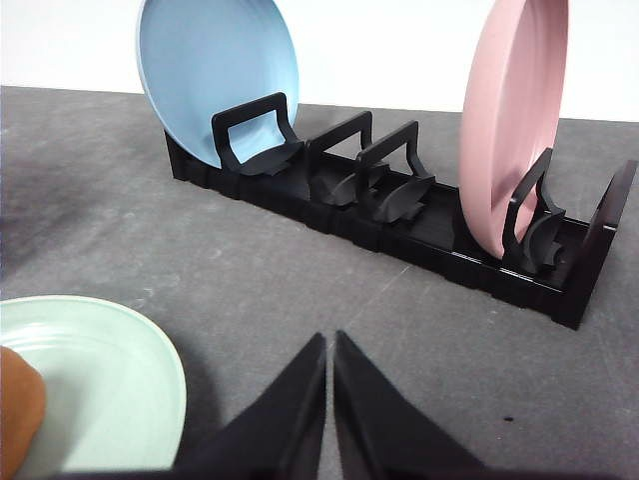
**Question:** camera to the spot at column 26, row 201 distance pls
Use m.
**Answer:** 0.436 meters

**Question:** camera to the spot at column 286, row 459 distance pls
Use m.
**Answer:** 0.068 meters

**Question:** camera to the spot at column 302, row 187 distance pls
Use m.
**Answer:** 0.453 meters

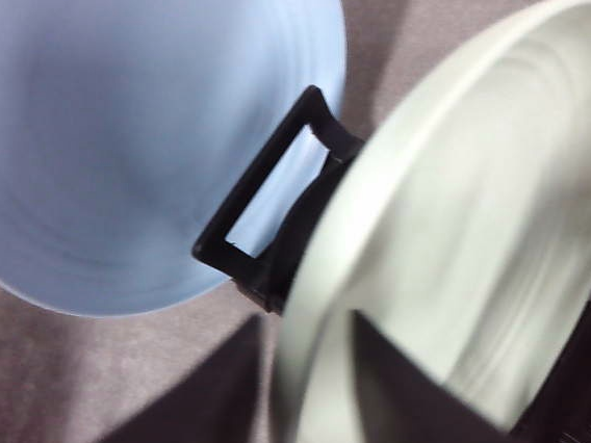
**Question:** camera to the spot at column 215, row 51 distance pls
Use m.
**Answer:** 0.228 meters

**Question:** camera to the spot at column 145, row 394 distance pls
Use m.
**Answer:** 0.292 meters

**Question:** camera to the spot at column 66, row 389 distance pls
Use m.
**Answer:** 0.305 meters

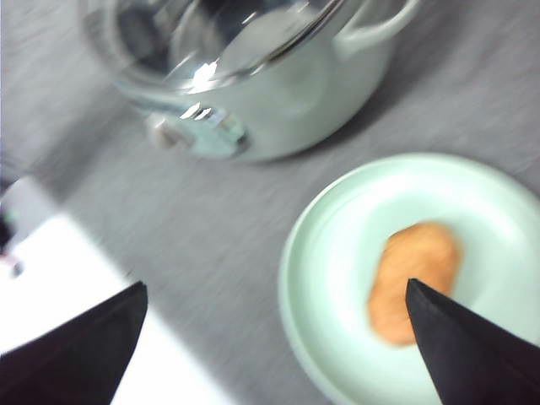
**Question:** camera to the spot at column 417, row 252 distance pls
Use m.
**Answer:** 0.251 meters

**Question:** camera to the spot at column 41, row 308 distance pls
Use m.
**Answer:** 0.412 meters

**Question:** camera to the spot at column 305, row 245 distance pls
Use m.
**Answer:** 0.320 meters

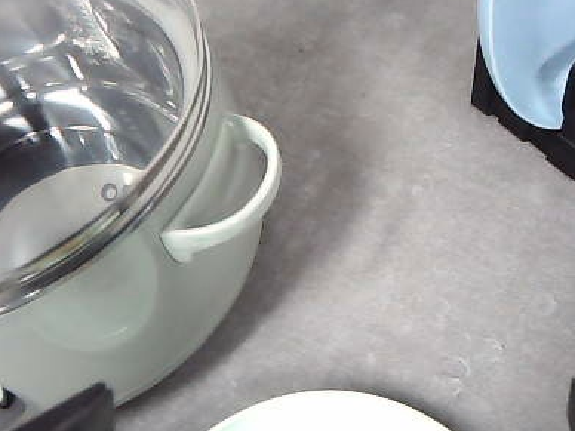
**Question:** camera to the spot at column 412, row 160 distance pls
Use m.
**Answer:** 0.443 meters

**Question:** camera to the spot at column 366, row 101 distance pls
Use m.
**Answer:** 0.477 meters

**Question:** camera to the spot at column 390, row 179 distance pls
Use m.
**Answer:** 0.437 meters

